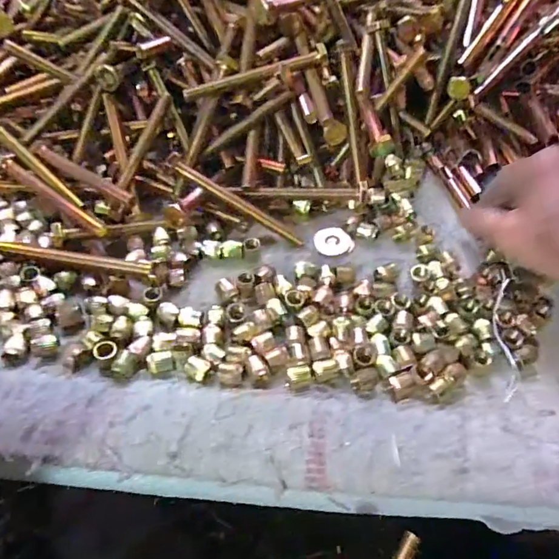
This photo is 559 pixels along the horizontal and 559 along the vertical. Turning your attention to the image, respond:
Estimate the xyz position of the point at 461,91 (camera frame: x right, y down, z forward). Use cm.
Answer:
(13.5, -13.9, 34.8)

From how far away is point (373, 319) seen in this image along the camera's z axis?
283 mm

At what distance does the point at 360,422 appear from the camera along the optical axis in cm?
24.7

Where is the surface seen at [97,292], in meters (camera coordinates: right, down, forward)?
(-0.111, 0.008, 0.286)

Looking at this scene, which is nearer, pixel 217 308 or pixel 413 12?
pixel 217 308

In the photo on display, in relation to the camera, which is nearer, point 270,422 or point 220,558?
point 270,422

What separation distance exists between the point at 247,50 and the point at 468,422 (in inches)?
11.26

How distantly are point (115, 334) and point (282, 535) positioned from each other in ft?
1.49

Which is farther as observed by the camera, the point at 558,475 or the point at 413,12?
the point at 413,12

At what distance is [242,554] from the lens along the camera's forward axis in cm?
57.1

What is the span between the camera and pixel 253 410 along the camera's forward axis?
0.25m

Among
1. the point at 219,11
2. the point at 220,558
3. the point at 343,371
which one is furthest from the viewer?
the point at 220,558

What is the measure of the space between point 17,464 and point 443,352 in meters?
0.23

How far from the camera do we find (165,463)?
0.24m

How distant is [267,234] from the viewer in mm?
338

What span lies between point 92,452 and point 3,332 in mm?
89

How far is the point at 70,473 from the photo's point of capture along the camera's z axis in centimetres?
23.4

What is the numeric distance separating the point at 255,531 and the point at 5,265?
46.4cm

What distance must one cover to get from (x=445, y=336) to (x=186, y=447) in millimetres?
158

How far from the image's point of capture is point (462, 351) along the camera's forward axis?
0.893 ft

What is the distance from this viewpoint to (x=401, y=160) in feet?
1.22

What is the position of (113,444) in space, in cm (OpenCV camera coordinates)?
(-8.4, 8.3, 23.6)

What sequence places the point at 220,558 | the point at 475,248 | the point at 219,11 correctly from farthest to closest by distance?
the point at 220,558 → the point at 219,11 → the point at 475,248
